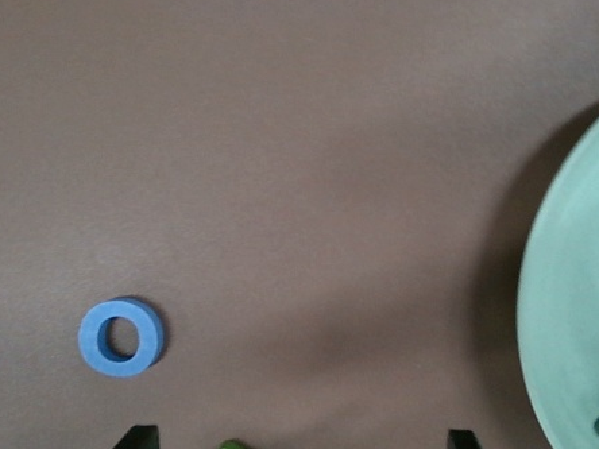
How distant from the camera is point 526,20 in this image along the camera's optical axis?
0.206 meters

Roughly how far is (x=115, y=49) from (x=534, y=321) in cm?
19.7

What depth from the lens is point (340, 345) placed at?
21.6 cm

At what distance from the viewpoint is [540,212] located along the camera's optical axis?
0.618ft

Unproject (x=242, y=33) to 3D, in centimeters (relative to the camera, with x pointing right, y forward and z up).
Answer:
(-2.2, 21.4, 7.5)

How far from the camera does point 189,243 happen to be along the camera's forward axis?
0.219m

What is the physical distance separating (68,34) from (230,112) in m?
0.071

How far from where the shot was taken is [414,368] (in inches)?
8.44

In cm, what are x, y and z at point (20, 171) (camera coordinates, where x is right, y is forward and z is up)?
(-11.3, 22.2, 2.1)

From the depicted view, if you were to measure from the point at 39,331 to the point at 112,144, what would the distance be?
0.084m

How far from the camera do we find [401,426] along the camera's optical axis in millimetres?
216

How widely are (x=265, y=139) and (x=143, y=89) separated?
5.2 centimetres

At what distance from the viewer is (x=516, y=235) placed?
8.24 inches

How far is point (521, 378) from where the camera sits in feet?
0.698

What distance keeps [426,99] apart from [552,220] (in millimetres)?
68

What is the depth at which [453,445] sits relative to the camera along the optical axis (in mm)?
134

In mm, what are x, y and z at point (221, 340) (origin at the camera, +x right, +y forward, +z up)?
(-32, 219, -49)
